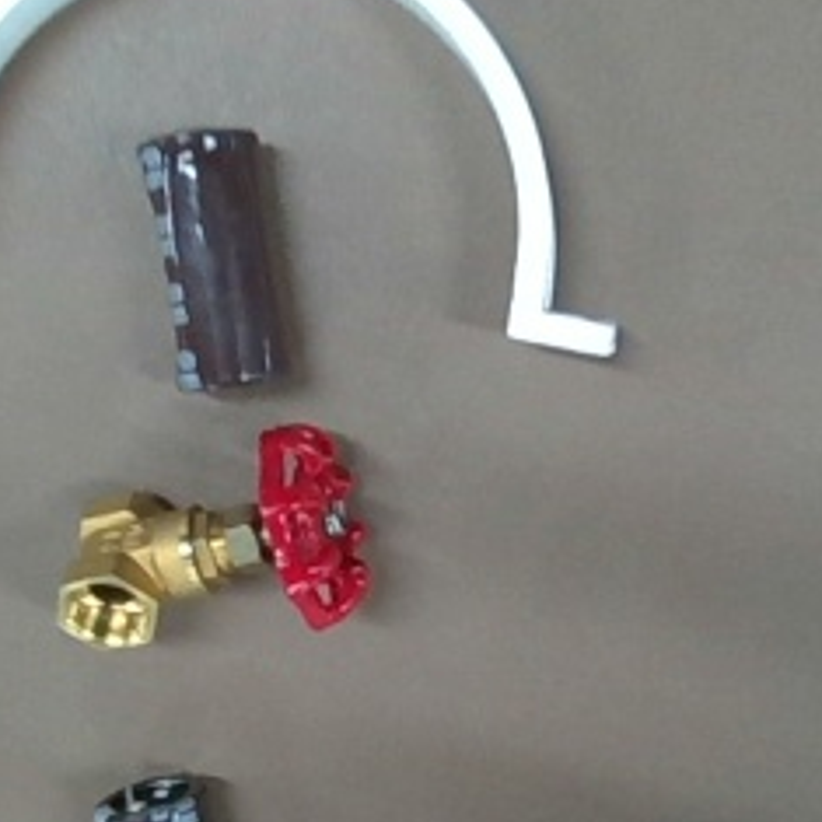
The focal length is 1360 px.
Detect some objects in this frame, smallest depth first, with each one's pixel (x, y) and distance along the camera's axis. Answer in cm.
- cylindrical capacitor: [204, 187]; 32.5 cm
- brass valve: [138, 554]; 33.6 cm

